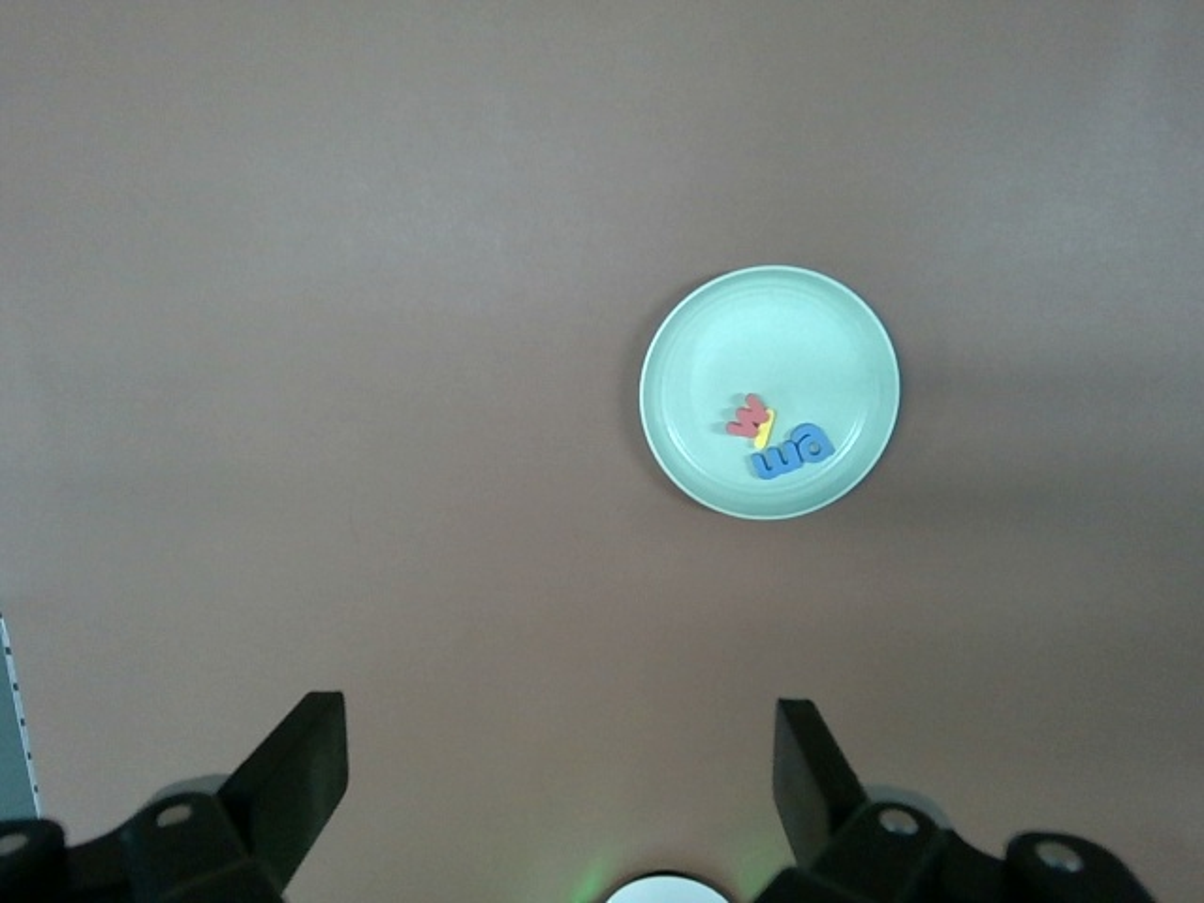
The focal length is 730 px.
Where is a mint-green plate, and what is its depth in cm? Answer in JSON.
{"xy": [783, 337], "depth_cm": 57.8}
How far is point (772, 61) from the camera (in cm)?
53.4
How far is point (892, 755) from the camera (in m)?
0.659
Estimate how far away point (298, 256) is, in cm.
59.6
